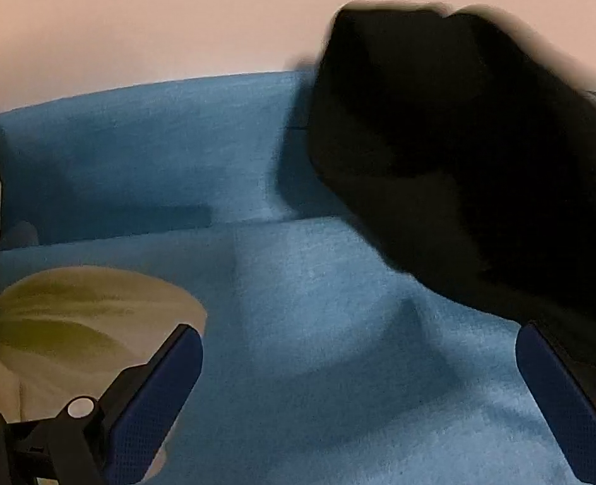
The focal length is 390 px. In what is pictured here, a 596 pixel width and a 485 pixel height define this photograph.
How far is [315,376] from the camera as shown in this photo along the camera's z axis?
0.15m

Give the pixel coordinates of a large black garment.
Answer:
[533,186]

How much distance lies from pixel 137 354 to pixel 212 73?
173mm

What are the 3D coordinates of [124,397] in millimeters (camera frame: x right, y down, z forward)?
(-39, 34, 76)

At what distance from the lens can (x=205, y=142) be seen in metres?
0.25

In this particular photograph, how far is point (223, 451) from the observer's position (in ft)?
0.44

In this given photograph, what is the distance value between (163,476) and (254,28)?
0.24m

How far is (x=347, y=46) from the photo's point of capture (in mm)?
203

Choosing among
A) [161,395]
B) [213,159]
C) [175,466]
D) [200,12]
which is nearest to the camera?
[161,395]

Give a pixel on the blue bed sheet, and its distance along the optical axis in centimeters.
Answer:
[355, 444], 13.6 centimeters

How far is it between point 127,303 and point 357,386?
113 mm

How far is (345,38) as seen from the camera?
0.20m

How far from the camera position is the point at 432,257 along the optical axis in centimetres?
17.7

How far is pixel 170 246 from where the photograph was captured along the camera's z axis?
19.7 centimetres

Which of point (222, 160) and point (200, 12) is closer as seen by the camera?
point (200, 12)

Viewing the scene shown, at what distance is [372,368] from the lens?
156 millimetres

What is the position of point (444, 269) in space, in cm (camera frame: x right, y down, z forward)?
(6.8, 1.3, 17.4)

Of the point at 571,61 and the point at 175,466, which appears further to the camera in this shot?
the point at 571,61

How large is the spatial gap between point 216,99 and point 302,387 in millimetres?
178
